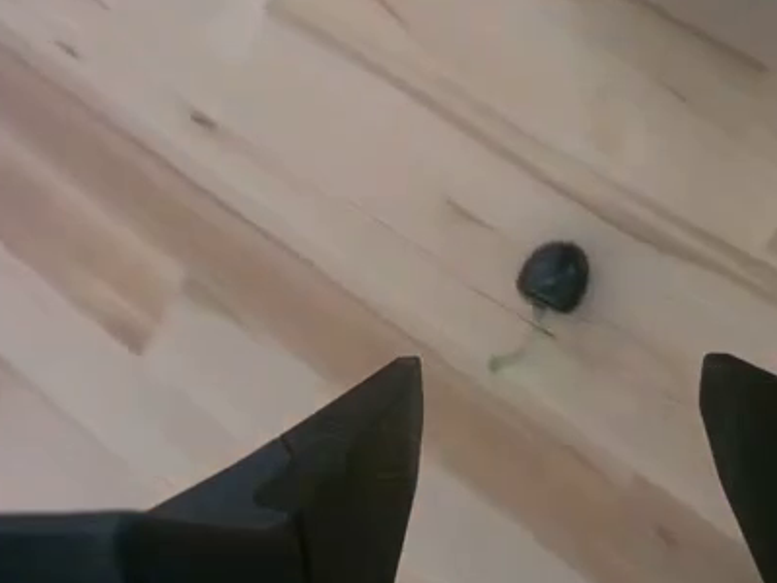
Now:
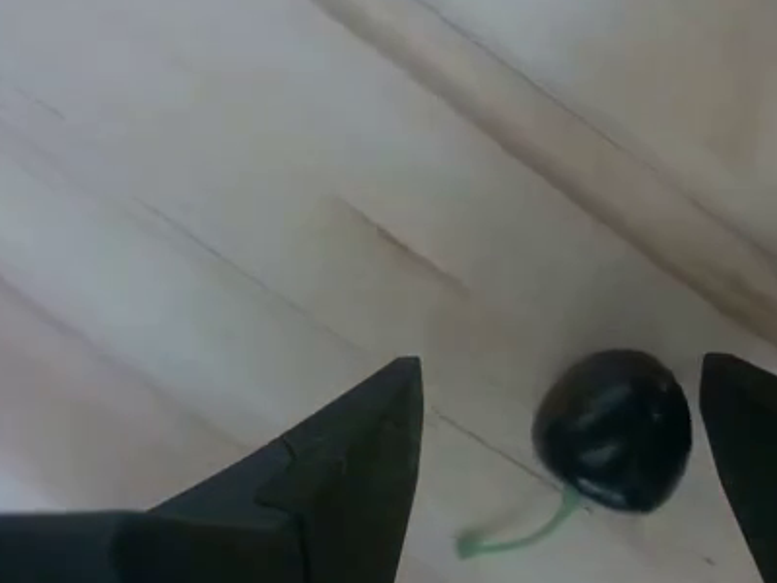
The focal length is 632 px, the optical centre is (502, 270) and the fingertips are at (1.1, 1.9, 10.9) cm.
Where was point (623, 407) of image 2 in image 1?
[555, 263]
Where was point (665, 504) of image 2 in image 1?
[580, 306]
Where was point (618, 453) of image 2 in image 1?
[554, 283]
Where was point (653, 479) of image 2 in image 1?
[571, 295]
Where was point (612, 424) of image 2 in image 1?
[550, 271]
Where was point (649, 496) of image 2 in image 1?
[570, 301]
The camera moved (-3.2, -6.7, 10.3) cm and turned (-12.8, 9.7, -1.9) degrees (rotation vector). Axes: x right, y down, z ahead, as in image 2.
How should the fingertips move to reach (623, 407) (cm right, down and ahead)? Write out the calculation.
Match in image 1: (555, 263)
Lens distortion: small
Without the rotation = (555, 263) rotated by (12.8, -9.7, 1.9) degrees = (450, 119)
Shift in y = 119 - 407 = -288 px
Pixels from centre = 119 - 270 = -151 px
Depth = (focal length * move down - pixels from centre * move ahead) / shift = (632 * (-6.7) - (-151) * 10.3) / (-288) = (-4234.4 - (-1555.3)) / (-288) = -2679.1 / (-288) = 9.3 cm
Right of the camera = (x - centre x) * depth / focal length = (623 - 502) * 9.3 / 632 = 1.8 cm
Down from the camera = (y - centre y) * depth / focal length = (407 - 270) * 9.3 / 632 = 2.0 cm
From the fingertips = (right, down, depth) - fingertips = (1.8, 2.0, 9.3) - (1.1, 1.9, 10.9) = (0.7, 0.1, -1.6) cm
Between the fingers? yes
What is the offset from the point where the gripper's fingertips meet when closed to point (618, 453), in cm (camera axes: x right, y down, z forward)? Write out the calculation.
Match in image 1: (554, 283)
Lens distortion: small
Without the rotation = (554, 283) rotated by (12.8, -9.7, 1.9) degrees = (448, 140)
Shift in y = 140 - 453 = -313 px
Pixels from centre = 140 - 270 = -130 px
Depth = (focal length * move down - pixels from centre * move ahead) / shift = (632 * (-6.7) - (-130) * 10.3) / (-313) = (-4234.4 - (-1339)) / (-313) = -2895.4 / (-313) = 9.3 cm
Right of the camera = (x - centre x) * depth / focal length = (618 - 502) * 9.3 / 632 = 1.7 cm
Down from the camera = (y - centre y) * depth / focal length = (453 - 270) * 9.3 / 632 = 2.7 cm
From the fingertips = (right, down, depth) - fingertips = (1.7, 2.7, 9.3) - (1.1, 1.9, 10.9) = (0.6, 0.8, -1.6) cm
Between the fingers? yes
